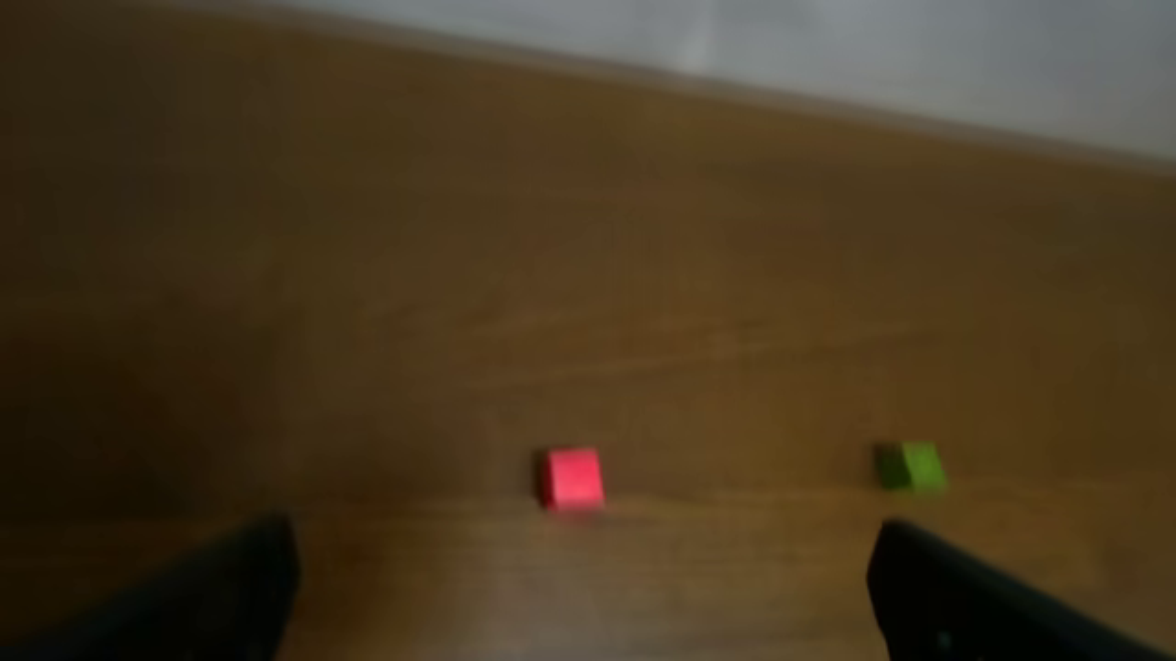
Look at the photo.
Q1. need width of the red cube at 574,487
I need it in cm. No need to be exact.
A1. 3 centimeters

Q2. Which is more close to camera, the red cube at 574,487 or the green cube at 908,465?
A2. The red cube

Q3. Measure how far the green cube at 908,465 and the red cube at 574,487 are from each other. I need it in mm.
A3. 220 millimeters

